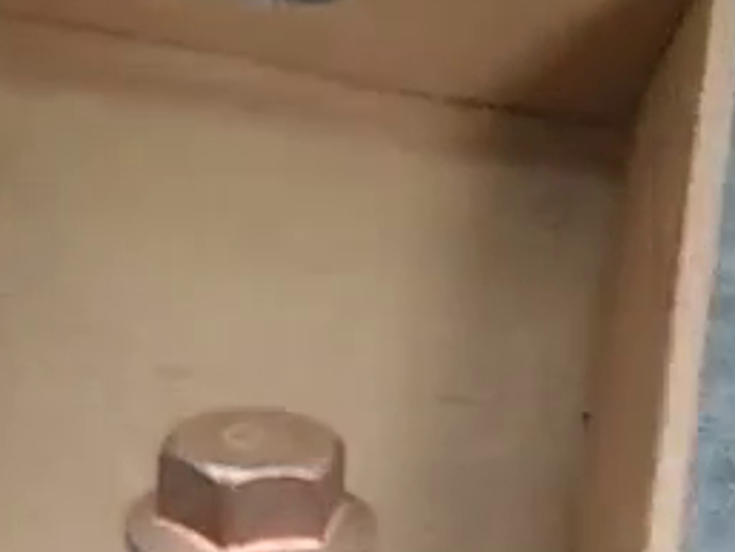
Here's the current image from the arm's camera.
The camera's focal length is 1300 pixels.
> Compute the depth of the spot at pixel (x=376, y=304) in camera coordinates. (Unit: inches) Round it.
About 11 inches
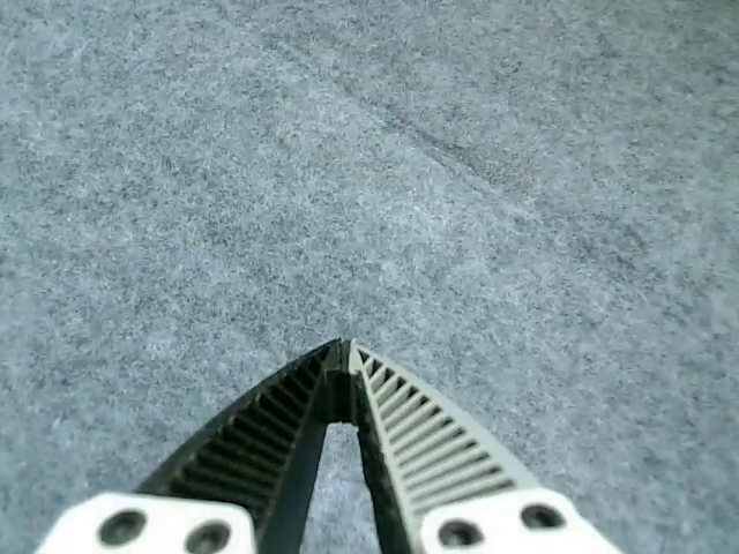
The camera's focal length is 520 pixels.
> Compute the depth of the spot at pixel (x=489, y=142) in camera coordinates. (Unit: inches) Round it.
About 7 inches
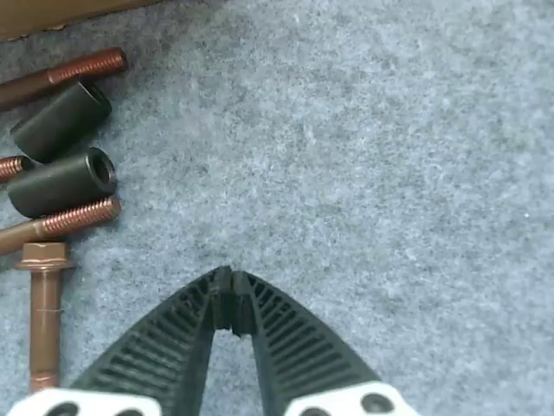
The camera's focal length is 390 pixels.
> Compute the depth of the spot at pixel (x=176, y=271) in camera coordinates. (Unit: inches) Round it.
About 6 inches
